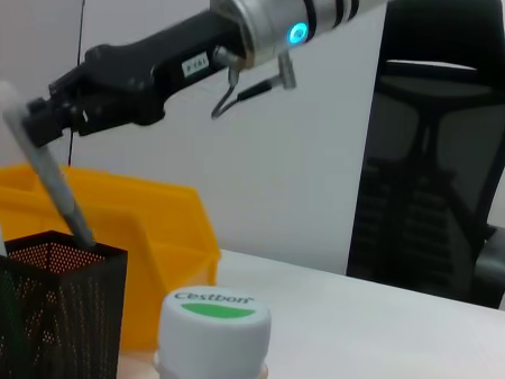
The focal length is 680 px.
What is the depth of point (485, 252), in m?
1.35
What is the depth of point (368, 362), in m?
0.60
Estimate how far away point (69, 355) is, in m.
0.43
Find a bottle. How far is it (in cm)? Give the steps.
Position in the image: (213, 335)
Edges: (155, 355), (264, 361)
Size in the image = √((264 − 155)² + (361 − 355)²) = 109 px
Real size ≈ 3.0 cm
Distance = focal length × real size / size in the image = 680 × 3.0 / 109 = 18.7 cm
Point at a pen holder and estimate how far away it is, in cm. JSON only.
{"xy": [49, 299], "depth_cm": 41.8}
